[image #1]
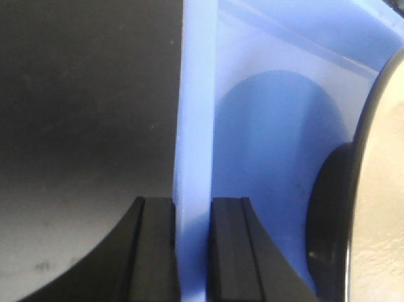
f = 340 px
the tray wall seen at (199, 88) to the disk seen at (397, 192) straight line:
16.1 centimeters.
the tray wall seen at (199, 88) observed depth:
10.9 centimeters.
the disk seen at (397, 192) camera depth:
21.0 centimeters.
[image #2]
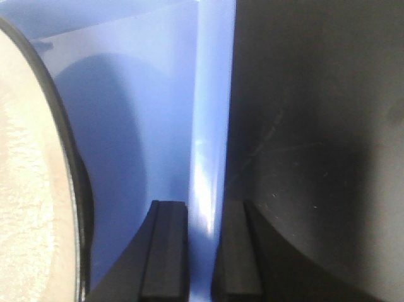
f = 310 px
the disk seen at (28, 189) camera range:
14.8 centimeters.
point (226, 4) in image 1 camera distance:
17.3 centimeters.
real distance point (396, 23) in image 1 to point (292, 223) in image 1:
12.4 centimeters.
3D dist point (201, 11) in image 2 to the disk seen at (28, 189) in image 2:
11.3 centimeters.
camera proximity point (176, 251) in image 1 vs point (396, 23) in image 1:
Point (176, 251) in image 1.
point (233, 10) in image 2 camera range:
10.3 centimeters.
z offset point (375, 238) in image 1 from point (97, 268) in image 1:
12.4 centimeters.
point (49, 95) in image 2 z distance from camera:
10.5 centimeters.
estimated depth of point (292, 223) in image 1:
20.4 centimeters.
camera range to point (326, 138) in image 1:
22.2 centimeters.
